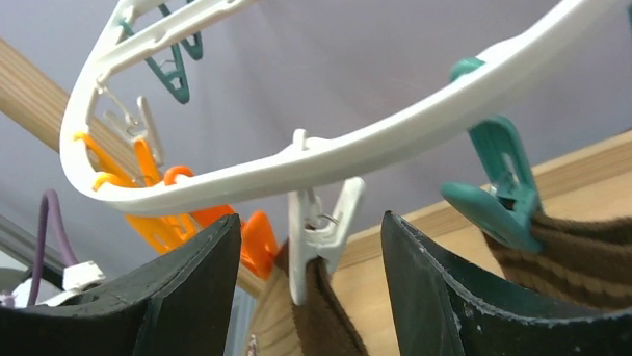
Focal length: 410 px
Which side of the frame, left or right, is free of the brown striped sock at [581, 262]? left
With scissors working up from the picture's bottom, which of the teal clip at [498, 174] or the brown striped sock at [581, 262] do they reach first? the brown striped sock
Of the two sideways gaps around the teal clip at [498, 174], is the gap to the left border the larger one? yes
Swinging the camera left or right would put the brown striped sock at [581, 262] farther from the centre of view. Which is it? left
